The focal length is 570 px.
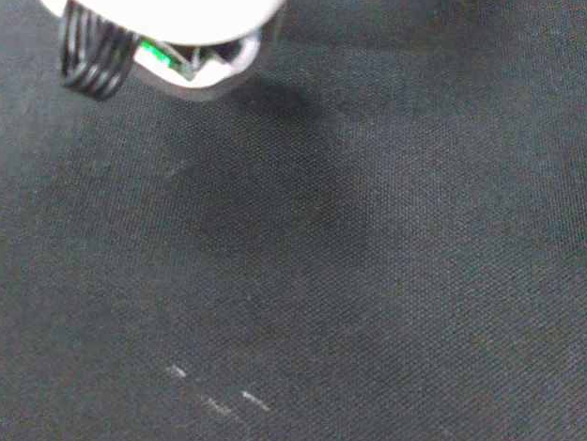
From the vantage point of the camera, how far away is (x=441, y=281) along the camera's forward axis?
0.374 ft

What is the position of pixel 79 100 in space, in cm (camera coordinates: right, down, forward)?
(-4.8, -2.7, 13.0)

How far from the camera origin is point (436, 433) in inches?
4.01

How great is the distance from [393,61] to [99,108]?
2.72 inches

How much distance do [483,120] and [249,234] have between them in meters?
0.059

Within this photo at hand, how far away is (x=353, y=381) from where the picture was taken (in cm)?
10.5

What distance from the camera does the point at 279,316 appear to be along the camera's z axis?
110 millimetres

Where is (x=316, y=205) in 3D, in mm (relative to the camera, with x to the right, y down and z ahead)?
(5, -3, 120)

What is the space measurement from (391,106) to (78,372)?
8.6 centimetres

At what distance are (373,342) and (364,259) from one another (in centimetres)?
1.7

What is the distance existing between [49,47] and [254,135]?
0.176 ft

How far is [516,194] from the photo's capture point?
4.83 inches

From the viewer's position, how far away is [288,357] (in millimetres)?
107

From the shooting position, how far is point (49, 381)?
0.104 meters

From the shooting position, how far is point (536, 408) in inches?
4.10

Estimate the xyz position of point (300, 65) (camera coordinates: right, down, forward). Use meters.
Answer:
(0.002, -0.037, 0.136)

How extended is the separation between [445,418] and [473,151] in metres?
0.057

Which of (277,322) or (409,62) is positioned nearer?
(277,322)

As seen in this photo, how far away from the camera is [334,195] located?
12.2 cm
